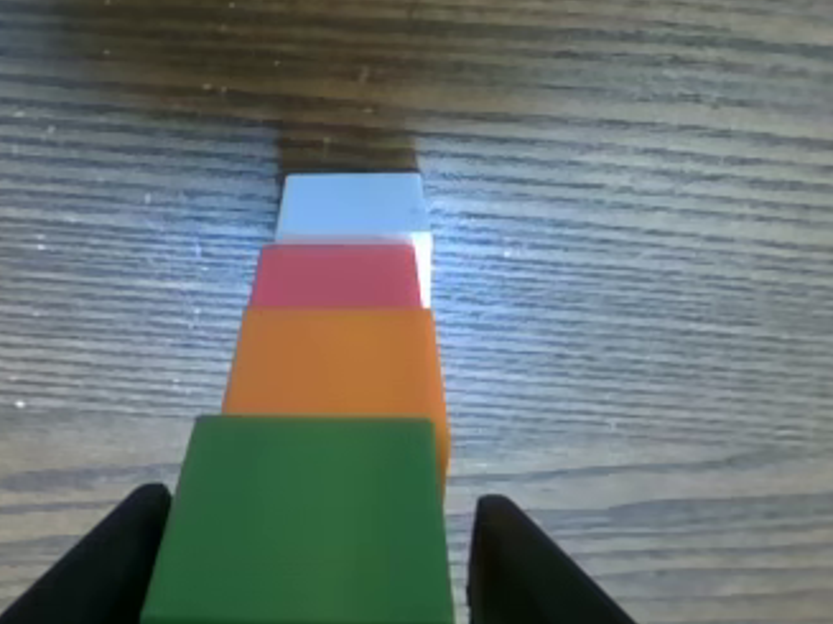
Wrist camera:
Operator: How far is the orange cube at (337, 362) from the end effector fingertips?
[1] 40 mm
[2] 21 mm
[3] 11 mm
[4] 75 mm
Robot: [2]
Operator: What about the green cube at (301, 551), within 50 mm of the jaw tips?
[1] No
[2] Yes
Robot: [2]
